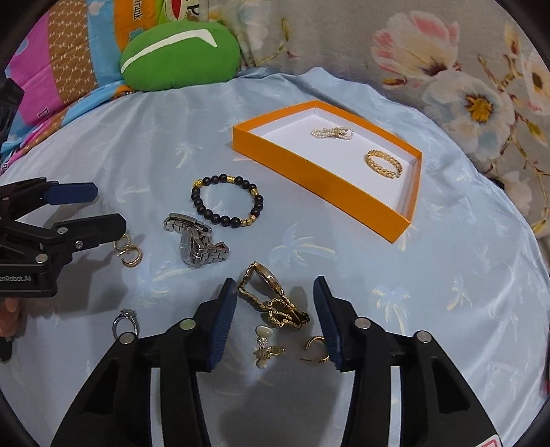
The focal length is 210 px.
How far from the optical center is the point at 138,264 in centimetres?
13.0

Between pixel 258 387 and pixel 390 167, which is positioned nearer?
pixel 258 387

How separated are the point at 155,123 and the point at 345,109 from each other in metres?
0.335

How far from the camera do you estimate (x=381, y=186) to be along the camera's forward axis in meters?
0.234

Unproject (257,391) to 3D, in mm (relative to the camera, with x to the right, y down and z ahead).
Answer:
(-10, 90, 95)

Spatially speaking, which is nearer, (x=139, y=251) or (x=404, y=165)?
(x=139, y=251)

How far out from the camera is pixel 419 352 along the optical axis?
5.4cm

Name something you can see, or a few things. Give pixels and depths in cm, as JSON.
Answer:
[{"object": "blue cloth", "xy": [446, 275], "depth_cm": 16.4}, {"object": "gold watch", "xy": [272, 302], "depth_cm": 12.1}]

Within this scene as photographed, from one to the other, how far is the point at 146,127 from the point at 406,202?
1.235 ft

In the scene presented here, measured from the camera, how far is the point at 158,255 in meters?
0.138

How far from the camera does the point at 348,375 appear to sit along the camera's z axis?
105mm

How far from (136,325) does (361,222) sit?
0.201 metres

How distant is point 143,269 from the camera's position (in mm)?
129

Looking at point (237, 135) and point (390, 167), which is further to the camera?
point (390, 167)

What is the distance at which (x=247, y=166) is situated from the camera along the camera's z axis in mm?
218

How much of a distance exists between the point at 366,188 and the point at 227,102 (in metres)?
0.280

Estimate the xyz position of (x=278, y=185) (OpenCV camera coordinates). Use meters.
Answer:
(0.002, -0.045, 0.205)

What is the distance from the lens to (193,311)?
12.0cm
